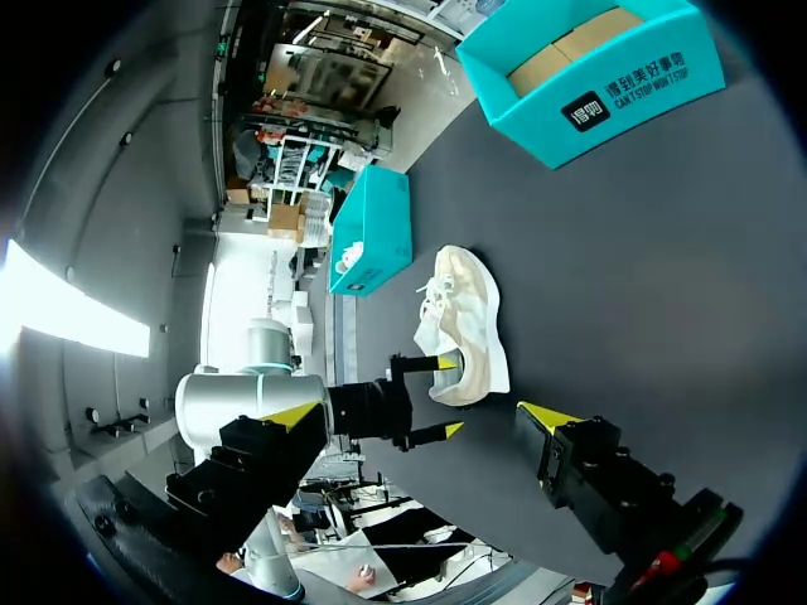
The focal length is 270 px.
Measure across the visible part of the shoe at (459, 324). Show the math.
Actual size ≈ 12.8 cm
Opposite edges: (418, 330), (495, 320)
Size in the image = √((495 - 418)² + (330 - 320)²) = 78 px
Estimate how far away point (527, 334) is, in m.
0.376
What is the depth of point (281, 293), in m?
4.411
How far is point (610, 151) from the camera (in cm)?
24.4
